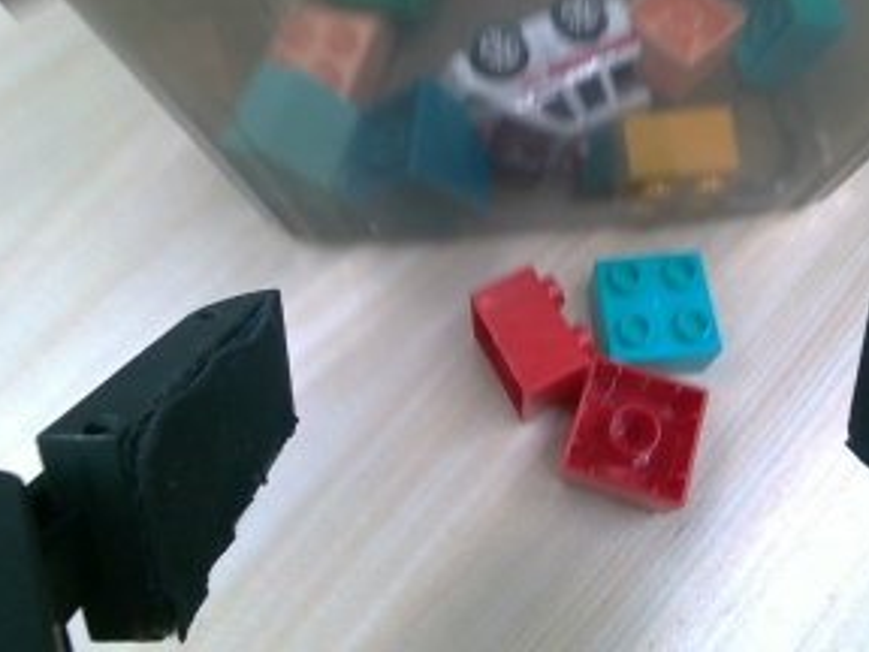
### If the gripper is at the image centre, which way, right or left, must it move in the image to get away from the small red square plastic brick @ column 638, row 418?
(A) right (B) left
(B)

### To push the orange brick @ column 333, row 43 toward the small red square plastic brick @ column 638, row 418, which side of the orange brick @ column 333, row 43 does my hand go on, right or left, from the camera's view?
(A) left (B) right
(A)

